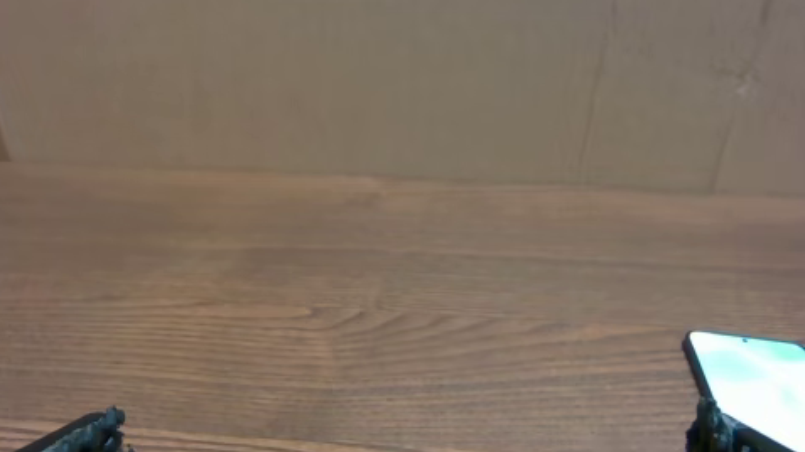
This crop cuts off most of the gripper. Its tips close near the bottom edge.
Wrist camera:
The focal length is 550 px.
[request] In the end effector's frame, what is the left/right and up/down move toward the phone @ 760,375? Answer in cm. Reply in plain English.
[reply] The sideways and vertical offset from the gripper's axis to the phone @ 760,375 is 23.2 cm right and 14.6 cm down.
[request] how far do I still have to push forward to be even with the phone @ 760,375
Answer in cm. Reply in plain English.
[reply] In the pointing direction, the distance still to close between the jaws and the phone @ 760,375 is 20.0 cm.
